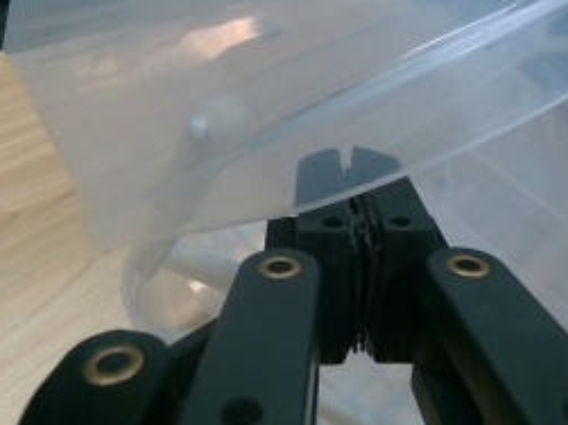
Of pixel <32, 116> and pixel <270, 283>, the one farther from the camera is pixel <32, 116>.
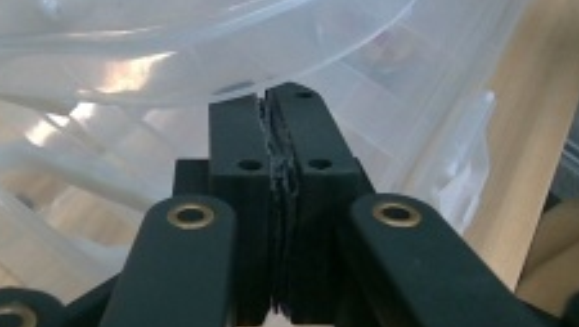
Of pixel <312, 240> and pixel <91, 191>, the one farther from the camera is pixel <91, 191>.
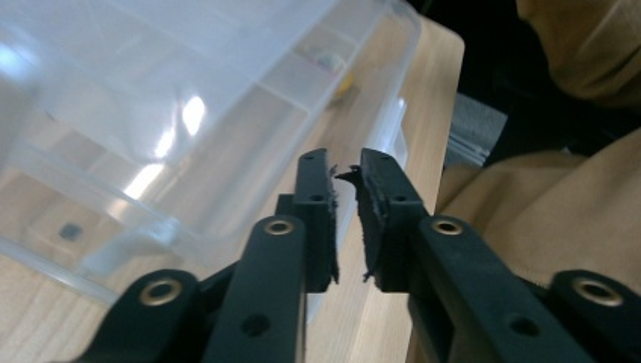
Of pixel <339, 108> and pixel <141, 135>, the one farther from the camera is pixel <339, 108>.
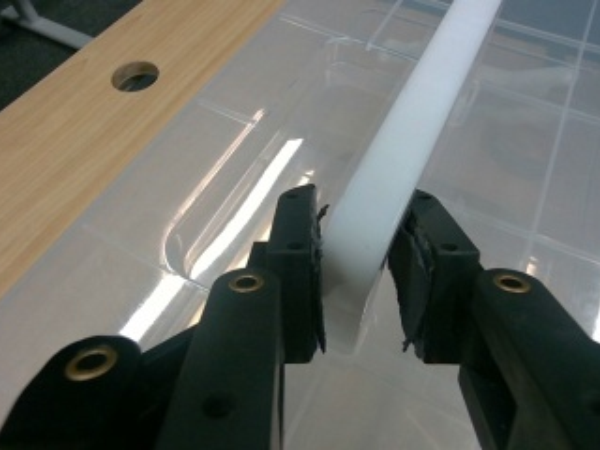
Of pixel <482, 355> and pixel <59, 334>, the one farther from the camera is pixel <59, 334>.
